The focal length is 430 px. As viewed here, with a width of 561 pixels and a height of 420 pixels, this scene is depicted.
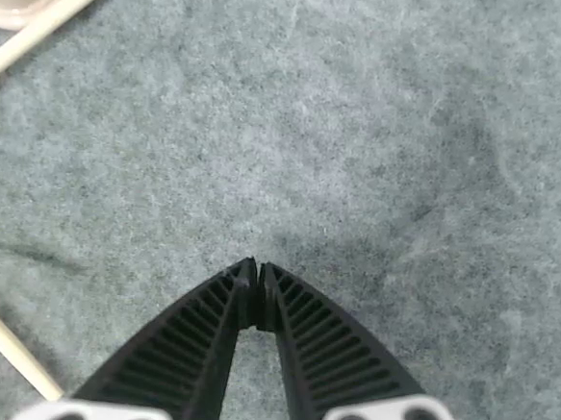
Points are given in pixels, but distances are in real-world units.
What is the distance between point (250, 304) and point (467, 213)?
0.09m

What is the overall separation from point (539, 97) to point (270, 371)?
0.464 feet

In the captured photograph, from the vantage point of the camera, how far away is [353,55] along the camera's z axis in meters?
0.16

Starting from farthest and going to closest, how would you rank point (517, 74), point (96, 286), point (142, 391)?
point (517, 74) > point (96, 286) > point (142, 391)

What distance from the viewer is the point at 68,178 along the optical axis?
148mm

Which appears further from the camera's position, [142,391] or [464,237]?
[464,237]

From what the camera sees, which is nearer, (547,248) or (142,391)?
(142,391)

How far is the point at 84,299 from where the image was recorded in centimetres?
14.1

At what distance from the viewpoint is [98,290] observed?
5.60 inches

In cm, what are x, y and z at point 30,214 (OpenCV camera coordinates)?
(-8.2, 0.2, 14.5)

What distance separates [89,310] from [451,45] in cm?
16.1

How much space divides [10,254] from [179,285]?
0.06 m

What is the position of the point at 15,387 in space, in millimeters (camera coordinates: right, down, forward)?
(-81, 54, 135)

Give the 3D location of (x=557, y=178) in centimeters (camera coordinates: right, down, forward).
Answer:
(10.2, -1.2, 15.8)

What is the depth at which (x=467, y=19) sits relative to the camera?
0.17 meters

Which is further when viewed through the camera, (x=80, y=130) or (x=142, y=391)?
(x=80, y=130)

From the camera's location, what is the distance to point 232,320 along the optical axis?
4.32 inches

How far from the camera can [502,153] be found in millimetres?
159

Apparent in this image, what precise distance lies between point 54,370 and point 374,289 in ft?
0.34

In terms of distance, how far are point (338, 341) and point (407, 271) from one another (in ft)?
0.21

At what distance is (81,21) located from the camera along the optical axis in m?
0.16

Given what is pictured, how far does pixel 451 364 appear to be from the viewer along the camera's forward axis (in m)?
0.14

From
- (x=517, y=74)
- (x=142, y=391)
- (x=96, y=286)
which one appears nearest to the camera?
(x=142, y=391)
